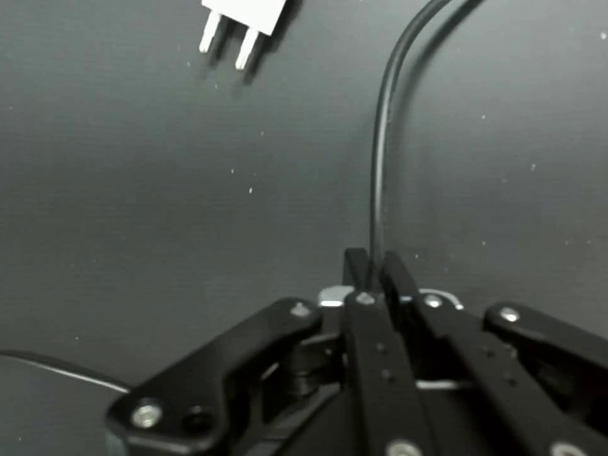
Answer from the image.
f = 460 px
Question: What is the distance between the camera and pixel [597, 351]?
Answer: Somewhere near 10.7 cm.

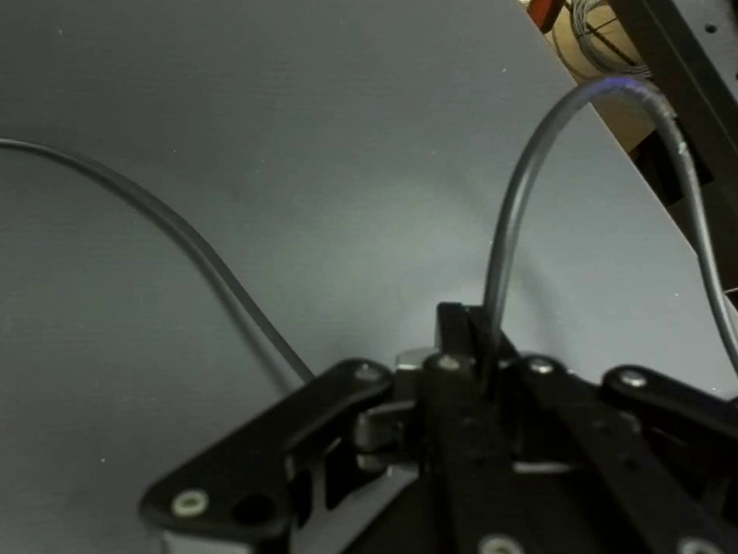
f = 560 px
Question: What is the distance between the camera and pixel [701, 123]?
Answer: Somewhere near 32.0 cm.

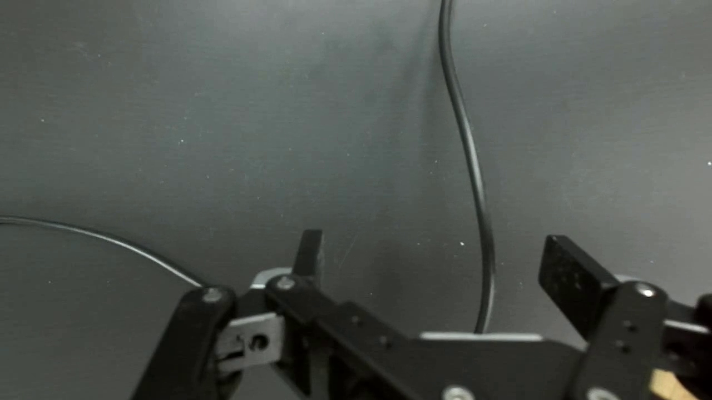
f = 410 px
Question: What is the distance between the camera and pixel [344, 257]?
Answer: Somewhere near 25.4 cm.

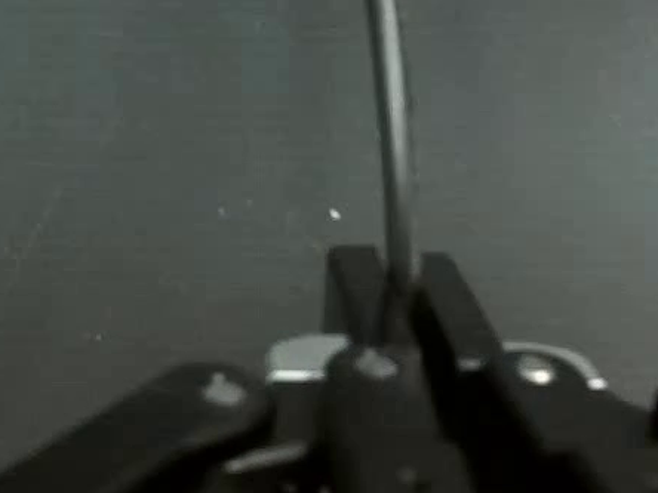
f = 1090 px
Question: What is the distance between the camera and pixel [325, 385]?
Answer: Somewhere near 12.7 cm.

